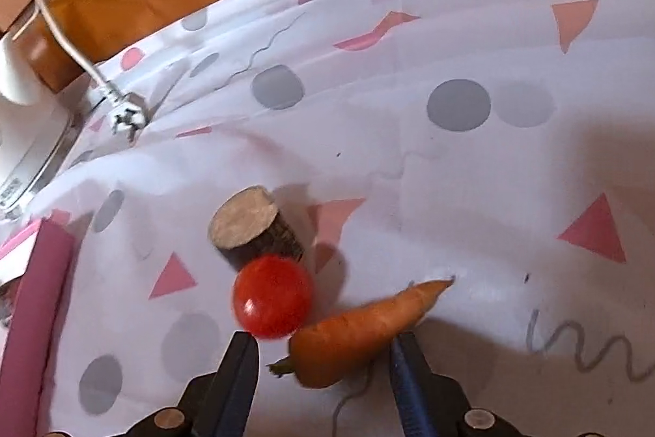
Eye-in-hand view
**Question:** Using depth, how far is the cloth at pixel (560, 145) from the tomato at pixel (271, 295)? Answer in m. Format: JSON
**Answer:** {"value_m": 0.126}

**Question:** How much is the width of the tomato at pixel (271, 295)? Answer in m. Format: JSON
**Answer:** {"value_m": 0.028}

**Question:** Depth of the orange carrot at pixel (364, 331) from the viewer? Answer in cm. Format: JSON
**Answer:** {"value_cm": 12.1}

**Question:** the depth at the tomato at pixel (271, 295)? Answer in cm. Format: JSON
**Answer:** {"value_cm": 13.2}

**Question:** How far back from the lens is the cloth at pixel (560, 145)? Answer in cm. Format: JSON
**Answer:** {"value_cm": 13.9}

